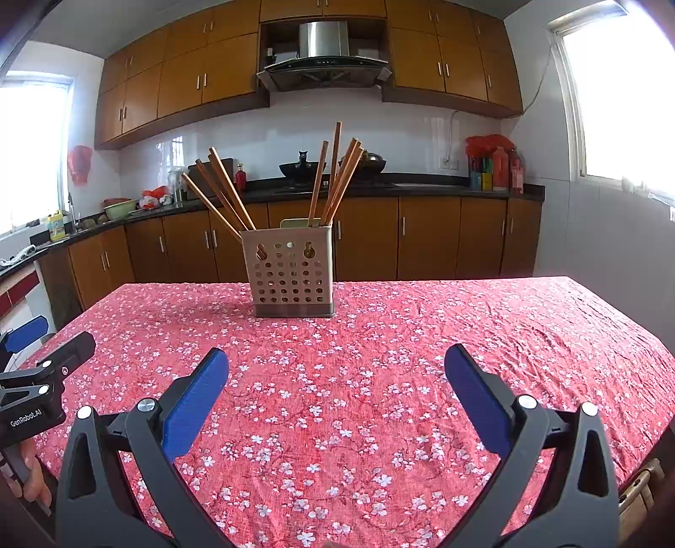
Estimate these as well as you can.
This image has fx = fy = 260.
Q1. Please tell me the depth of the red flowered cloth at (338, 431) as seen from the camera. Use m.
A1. about 0.207 m

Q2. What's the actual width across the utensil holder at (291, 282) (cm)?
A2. about 13.0 cm

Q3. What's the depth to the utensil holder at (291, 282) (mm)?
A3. about 386 mm

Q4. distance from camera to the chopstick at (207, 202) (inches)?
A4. about 13.1 in

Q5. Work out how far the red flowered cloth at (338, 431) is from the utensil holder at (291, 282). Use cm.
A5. about 23.2 cm

